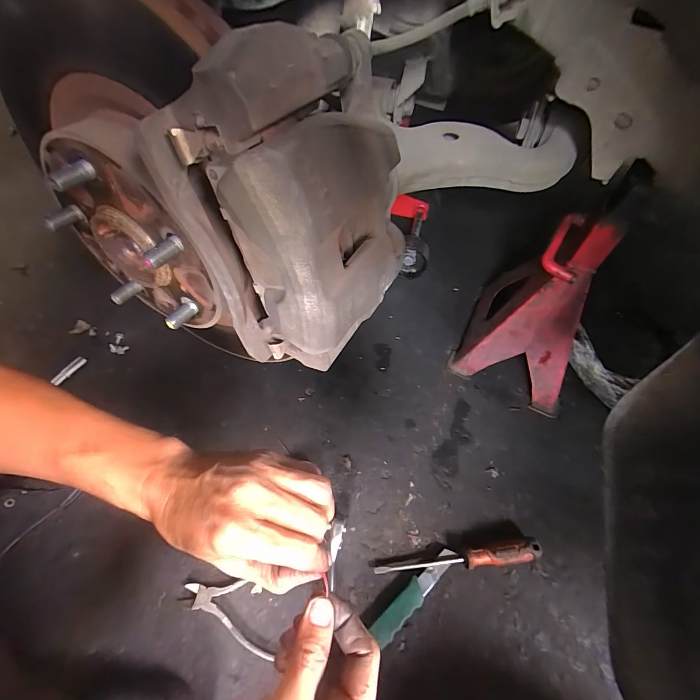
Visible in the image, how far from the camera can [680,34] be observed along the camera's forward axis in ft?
1.068

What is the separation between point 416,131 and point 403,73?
95mm

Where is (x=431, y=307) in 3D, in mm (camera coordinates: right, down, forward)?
(182, -94, 772)

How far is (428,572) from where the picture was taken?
46.6 cm

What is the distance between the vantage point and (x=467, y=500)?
535 mm

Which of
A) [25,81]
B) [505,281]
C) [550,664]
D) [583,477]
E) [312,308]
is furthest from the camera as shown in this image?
[505,281]

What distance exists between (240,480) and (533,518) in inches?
19.23

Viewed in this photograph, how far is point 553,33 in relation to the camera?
0.348 metres

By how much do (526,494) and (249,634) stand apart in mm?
434

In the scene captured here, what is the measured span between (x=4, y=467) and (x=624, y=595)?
43.2cm

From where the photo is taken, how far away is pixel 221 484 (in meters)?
0.234

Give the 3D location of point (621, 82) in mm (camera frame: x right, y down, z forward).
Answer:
(274, -269, 350)

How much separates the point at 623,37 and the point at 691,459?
0.383 m

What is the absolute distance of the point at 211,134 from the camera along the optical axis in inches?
6.46

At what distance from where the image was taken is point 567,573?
1.606 feet

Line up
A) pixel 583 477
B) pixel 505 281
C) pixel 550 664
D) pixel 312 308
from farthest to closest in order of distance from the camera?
pixel 505 281
pixel 583 477
pixel 550 664
pixel 312 308

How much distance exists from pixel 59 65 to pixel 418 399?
580 mm

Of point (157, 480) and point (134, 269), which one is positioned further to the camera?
point (134, 269)

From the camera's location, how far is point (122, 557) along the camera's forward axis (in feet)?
1.547

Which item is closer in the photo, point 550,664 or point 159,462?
point 159,462

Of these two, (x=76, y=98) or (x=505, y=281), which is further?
(x=505, y=281)

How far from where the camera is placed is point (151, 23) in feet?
0.526

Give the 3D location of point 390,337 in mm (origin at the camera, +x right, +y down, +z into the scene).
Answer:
(83, -26, 705)
